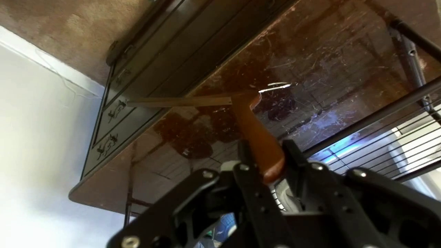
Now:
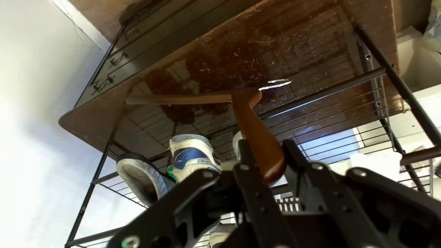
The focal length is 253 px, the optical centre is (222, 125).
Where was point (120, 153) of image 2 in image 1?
[142, 210]
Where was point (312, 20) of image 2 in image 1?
[338, 28]
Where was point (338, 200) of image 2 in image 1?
on the gripper
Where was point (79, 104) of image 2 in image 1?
[85, 171]
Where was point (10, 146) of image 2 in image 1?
[24, 231]
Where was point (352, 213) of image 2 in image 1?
on the gripper
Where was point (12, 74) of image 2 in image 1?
[9, 150]
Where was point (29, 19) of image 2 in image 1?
[13, 86]
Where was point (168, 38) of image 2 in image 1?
[167, 80]
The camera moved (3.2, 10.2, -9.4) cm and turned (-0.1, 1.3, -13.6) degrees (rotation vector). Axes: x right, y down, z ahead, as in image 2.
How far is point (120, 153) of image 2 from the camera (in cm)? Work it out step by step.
Match in image 1: (142, 210)
Lens distortion: small
With the camera's turn undone = (142, 210) rotated by (0.1, -1.3, 13.6) degrees = (118, 188)
Shift in y = 188 - 153 = 35 px
Pixels from centre = 188 - 125 = 63 px
Depth = (focal length * move down - pixels from centre * move ahead) / shift = (253 * 10.2 - 63 * (-9.4)) / 35 = (2580.6 - (-592.2)) / 35 = 3172.8 / 35 = 90.7 cm
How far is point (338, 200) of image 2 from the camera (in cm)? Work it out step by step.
Match in image 1: it moves with the camera, so can't triangulate
Depth by eye: about 9.4 cm
